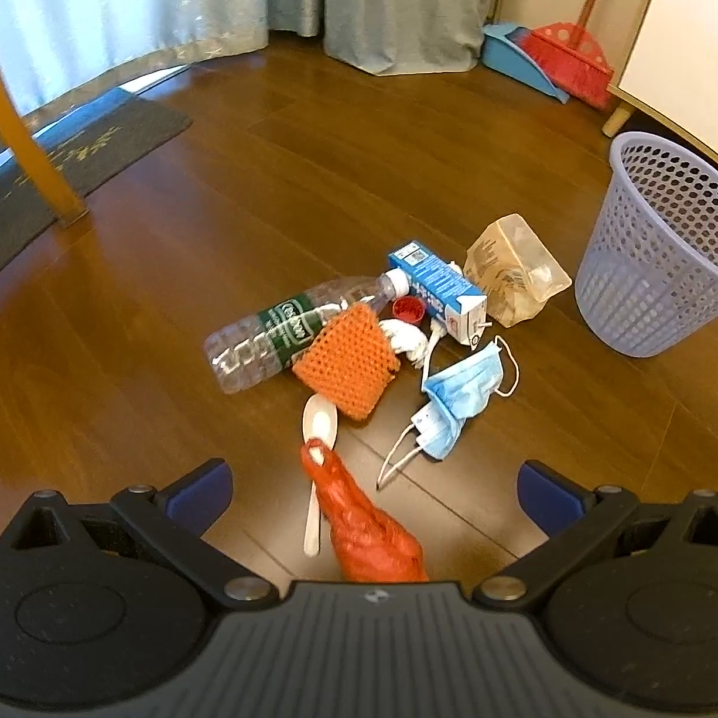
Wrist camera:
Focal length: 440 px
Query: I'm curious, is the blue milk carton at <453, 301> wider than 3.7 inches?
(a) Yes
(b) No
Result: b
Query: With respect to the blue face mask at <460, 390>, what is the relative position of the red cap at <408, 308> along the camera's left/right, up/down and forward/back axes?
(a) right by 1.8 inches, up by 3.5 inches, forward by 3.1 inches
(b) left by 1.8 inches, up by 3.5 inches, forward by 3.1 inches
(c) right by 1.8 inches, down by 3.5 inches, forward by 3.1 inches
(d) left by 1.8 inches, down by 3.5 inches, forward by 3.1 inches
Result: b
